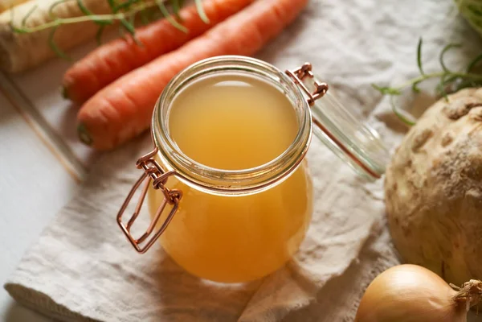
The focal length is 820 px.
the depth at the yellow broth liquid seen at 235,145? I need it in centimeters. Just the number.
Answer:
45.4
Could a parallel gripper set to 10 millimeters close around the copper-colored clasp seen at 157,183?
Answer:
Nope
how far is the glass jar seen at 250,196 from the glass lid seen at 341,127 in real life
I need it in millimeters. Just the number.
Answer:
90
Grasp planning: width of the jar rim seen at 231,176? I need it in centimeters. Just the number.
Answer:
8.5
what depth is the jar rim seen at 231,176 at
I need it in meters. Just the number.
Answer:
0.416
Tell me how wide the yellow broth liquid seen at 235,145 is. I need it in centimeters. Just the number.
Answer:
9.0
